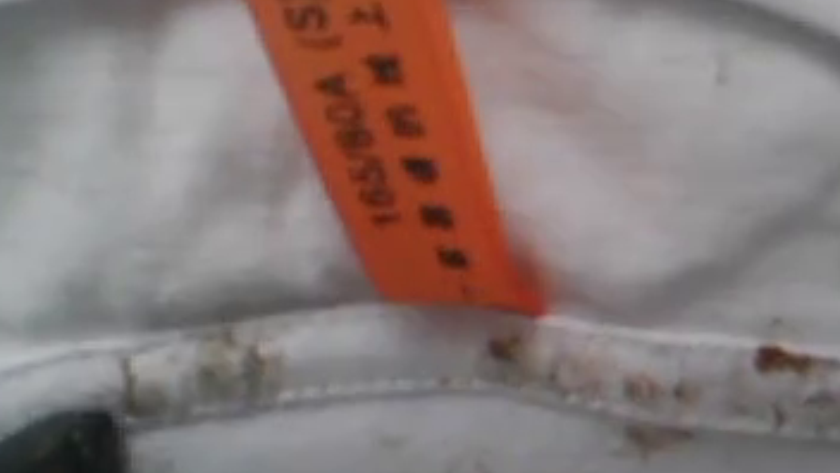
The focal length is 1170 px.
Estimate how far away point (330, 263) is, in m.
0.113
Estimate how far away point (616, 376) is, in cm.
11.3
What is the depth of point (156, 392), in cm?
11.8
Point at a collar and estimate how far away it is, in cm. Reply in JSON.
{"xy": [609, 407], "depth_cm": 11.5}
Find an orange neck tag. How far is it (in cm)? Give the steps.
Location: (359, 46)
Edges: (288, 92), (451, 38)
Apparent span = √((451 − 288)² + (92 − 38)²) = 172 px
Physical span ≈ 1.4 cm
Distance from the camera = focal length × physical span ÷ apparent span = 1170 × 1.4 ÷ 172 = 9.5 cm
